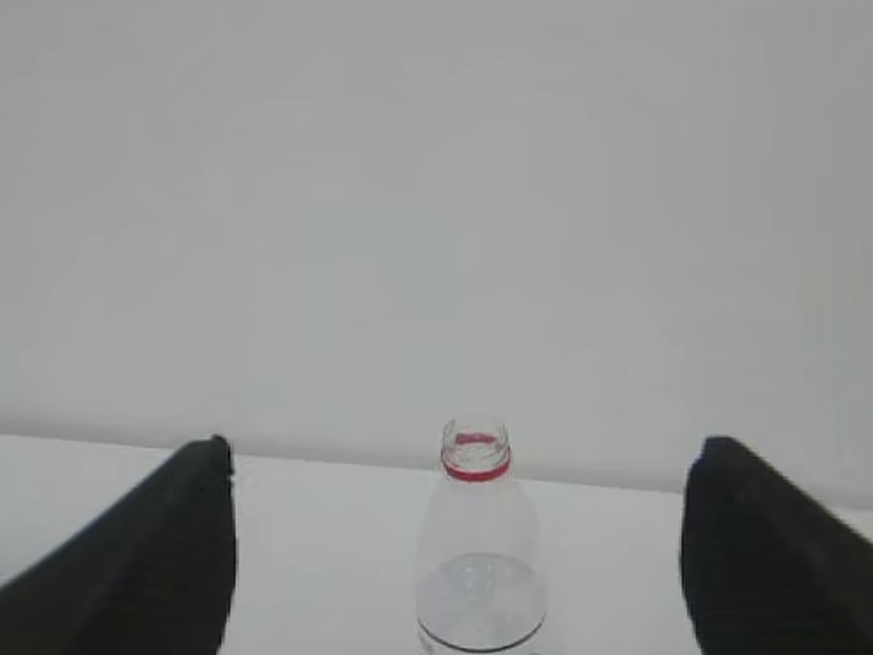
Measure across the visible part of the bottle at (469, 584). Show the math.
Actual span ≈ 6.0 cm
Endpoints: (417, 589), (544, 579)
Apparent span = sqrt((544 - 417)^2 + (589 - 579)^2) = 127 px
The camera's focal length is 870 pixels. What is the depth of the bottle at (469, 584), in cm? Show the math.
Depth = focal length * actual span / apparent span = 870 * 6.0 / 127 = 41.1 cm
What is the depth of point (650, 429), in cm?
68.2
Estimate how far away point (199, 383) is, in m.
0.745
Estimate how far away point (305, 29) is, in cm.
59.0
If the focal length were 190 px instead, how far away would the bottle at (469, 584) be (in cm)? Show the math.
Depth = focal length * actual span / apparent span = 190 * 6.0 / 127 = 9.0 cm
